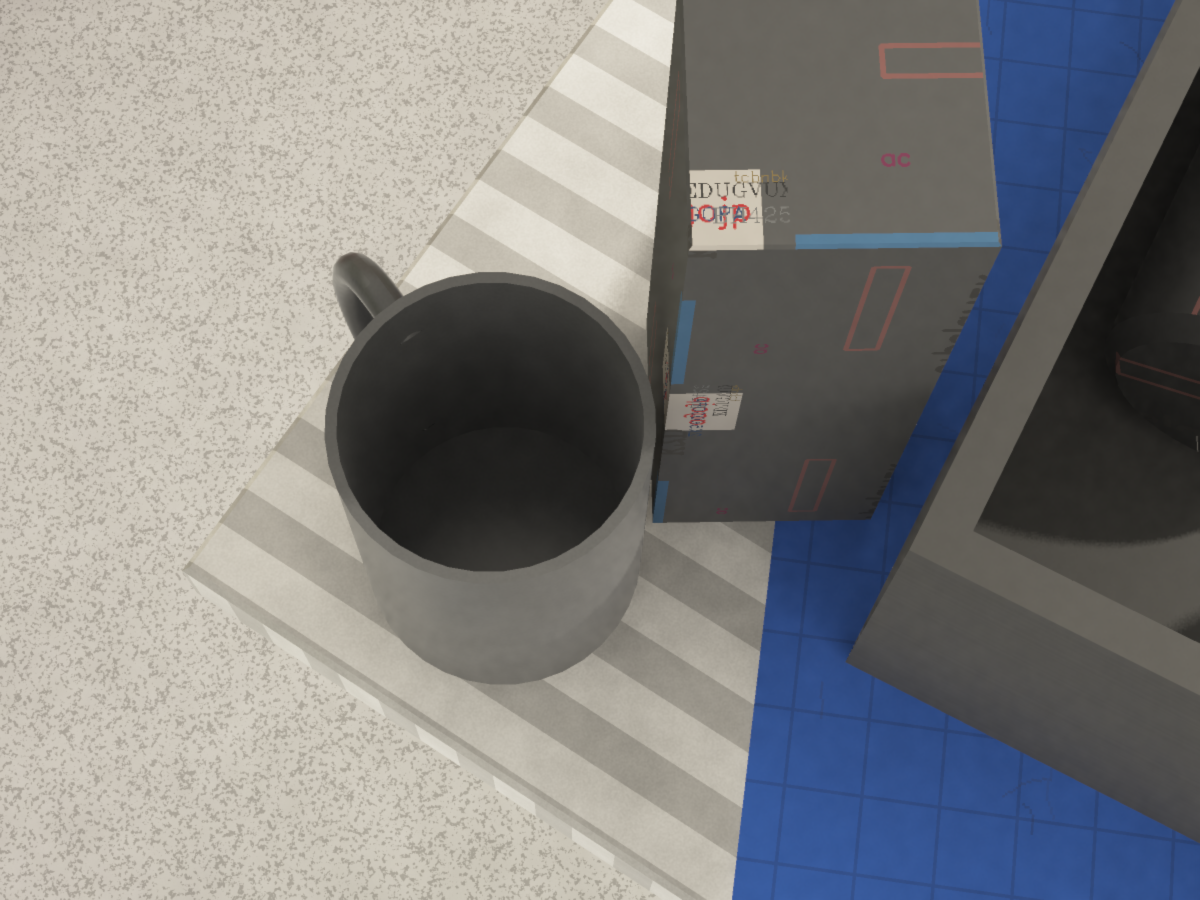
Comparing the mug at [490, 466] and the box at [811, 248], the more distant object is the mug.
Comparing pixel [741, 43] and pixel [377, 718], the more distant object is pixel [377, 718].
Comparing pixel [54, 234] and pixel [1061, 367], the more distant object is pixel [54, 234].
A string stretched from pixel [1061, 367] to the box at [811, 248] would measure 23 centimeters.
